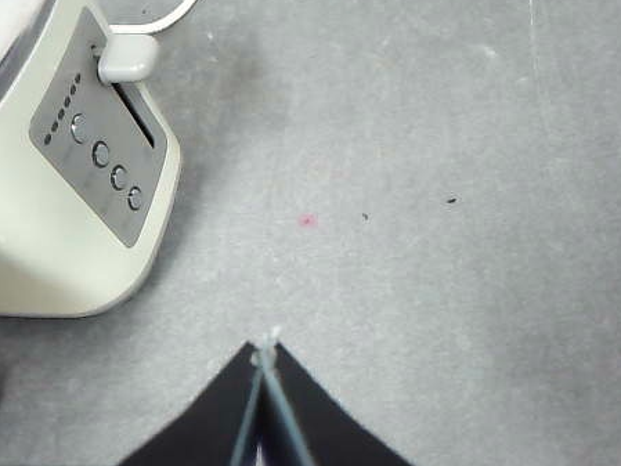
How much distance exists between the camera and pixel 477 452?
12.21 inches

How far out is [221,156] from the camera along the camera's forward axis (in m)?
0.43

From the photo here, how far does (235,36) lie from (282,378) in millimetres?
428

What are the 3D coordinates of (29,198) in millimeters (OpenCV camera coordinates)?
(-128, -16, 279)

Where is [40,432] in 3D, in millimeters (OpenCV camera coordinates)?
(-158, 117, 358)

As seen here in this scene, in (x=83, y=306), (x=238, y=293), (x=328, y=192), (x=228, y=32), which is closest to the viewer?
(x=83, y=306)

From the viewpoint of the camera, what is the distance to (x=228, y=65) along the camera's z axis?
0.48 meters

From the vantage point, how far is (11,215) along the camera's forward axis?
279 mm

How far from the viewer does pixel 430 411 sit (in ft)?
1.06

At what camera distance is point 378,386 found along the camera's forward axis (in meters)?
0.34

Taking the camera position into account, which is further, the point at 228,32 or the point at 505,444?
the point at 228,32

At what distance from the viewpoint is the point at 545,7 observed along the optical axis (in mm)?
446

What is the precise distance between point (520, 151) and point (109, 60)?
9.68 inches

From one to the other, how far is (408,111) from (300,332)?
0.555ft

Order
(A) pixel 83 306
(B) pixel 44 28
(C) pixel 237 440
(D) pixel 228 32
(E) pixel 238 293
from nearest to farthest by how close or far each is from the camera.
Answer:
(C) pixel 237 440 → (B) pixel 44 28 → (A) pixel 83 306 → (E) pixel 238 293 → (D) pixel 228 32

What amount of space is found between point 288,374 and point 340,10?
1.389 ft

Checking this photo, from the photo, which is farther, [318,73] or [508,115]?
[318,73]

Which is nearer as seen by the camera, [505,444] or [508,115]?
[505,444]

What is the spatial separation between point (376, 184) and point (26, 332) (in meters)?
0.24

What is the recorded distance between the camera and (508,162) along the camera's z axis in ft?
1.27

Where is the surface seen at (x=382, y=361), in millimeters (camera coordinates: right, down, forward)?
(39, 70, 341)

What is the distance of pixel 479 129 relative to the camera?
0.41 meters

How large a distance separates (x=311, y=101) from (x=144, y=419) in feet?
0.79
